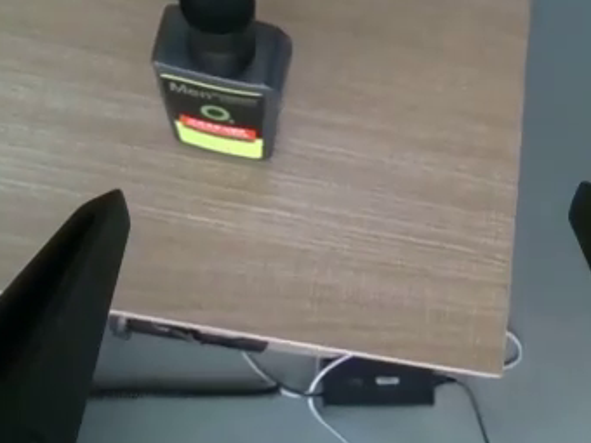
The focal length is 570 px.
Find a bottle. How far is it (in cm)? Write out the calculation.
Position in the image: (221, 52)
Edges: (152, 53), (285, 71)
Span in the image = sqrt((285 - 152)**2 + (71 - 53)**2) = 134 px
Real span ~ 6.4 cm
Distance from the camera = focal length * real span / span in the image = 570 * 6.4 / 134 = 27.2 cm
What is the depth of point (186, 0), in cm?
24.1
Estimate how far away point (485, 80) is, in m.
0.400
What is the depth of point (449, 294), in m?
0.360
